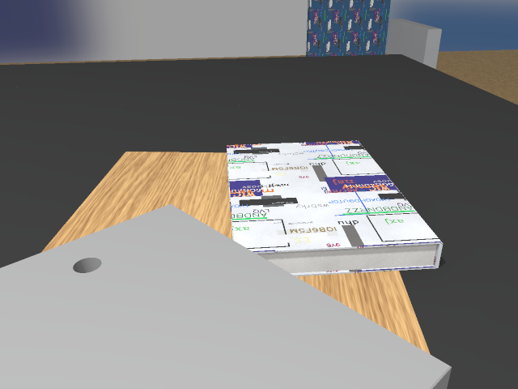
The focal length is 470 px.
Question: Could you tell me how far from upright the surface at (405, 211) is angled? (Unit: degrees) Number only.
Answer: 90

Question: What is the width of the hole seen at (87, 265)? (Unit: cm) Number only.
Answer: 1.2

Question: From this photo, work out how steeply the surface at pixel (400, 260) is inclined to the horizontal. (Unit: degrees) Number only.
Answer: 90

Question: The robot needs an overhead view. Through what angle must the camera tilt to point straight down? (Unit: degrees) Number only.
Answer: 64

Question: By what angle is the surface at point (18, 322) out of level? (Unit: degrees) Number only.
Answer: 0

